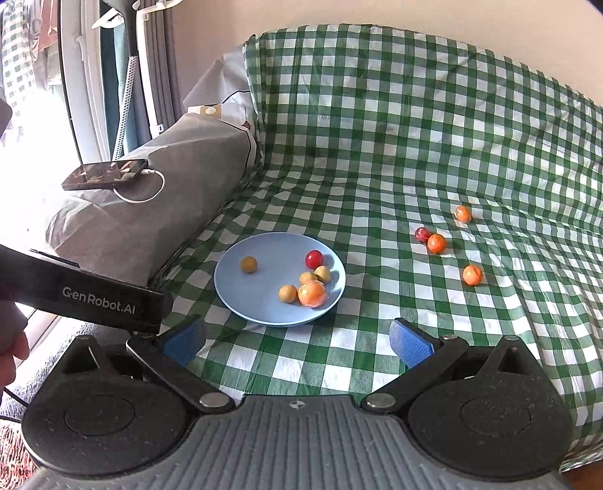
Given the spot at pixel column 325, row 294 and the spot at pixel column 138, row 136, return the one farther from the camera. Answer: spot at pixel column 138, row 136
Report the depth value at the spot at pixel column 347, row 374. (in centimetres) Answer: 31.4
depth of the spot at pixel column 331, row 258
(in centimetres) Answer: 45.1
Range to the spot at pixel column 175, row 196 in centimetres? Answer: 42.6
